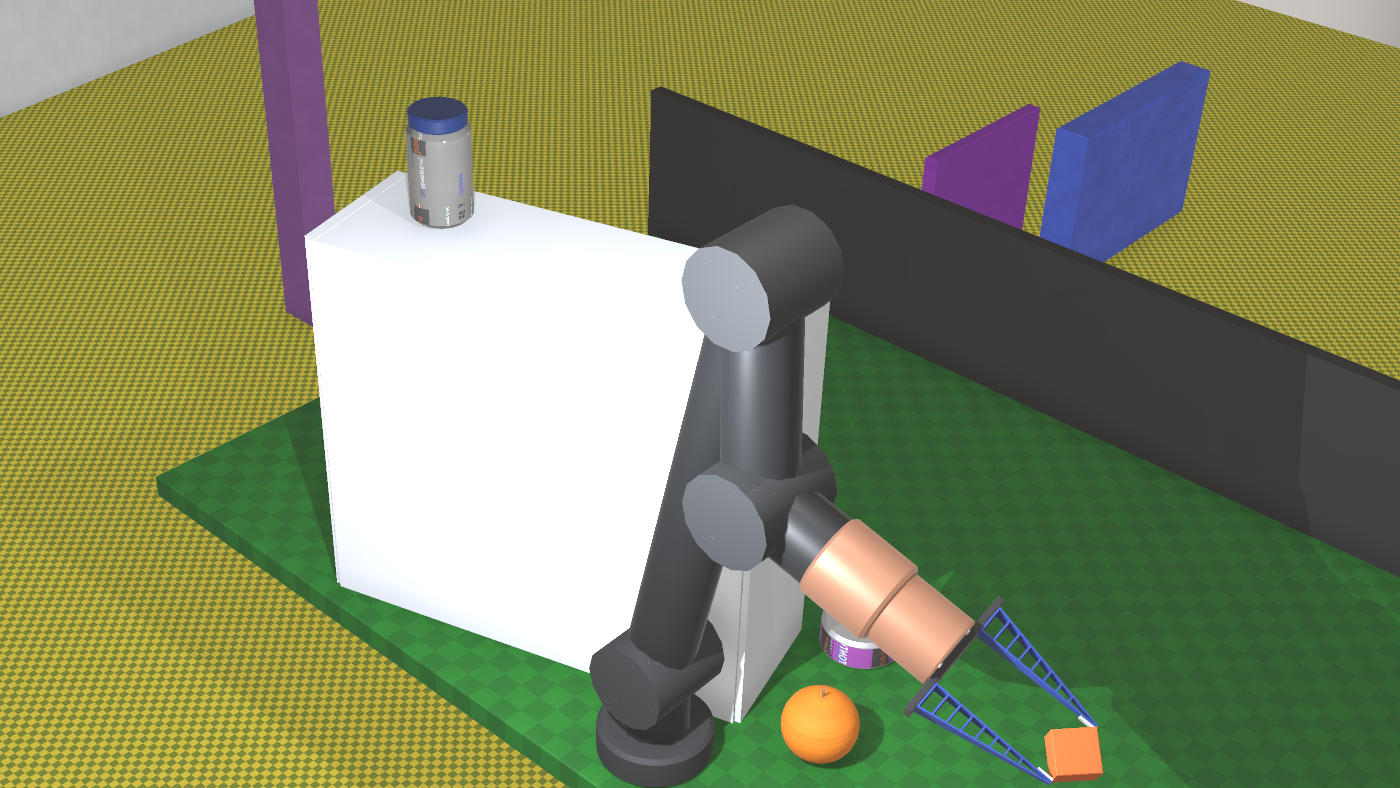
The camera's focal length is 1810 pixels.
Q: I need to know: is the cube seen at (1073, 754) nearer the camera than the jar seen at (439, 162) is?
A: Yes.
Q: dist the jar seen at (439, 162) to the cube seen at (1073, 754) in meters?
A: 0.78 m.
Q: i need the depth for the spot at pixel (265, 145)
Use meters.
A: 4.82 m.
Q: Which is further into the scene, the spot at pixel (799, 604) or the spot at pixel (725, 240)?
A: The spot at pixel (799, 604).
